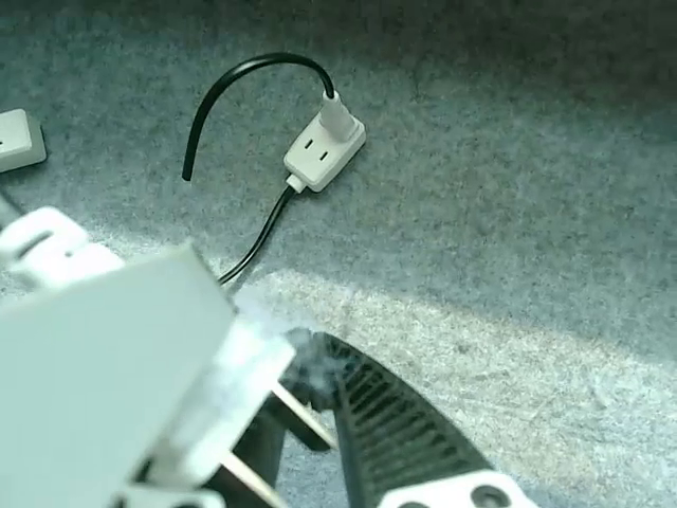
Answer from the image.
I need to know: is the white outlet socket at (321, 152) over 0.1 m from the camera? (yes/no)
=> Yes.
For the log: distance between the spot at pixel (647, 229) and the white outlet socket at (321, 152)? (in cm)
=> 20.0 cm.
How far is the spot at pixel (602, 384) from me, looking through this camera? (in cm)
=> 26.9 cm.
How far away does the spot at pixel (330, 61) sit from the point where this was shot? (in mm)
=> 318 mm.
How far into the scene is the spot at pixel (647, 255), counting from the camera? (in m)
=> 0.282 m.
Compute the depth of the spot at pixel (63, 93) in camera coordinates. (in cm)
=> 32.2 cm.
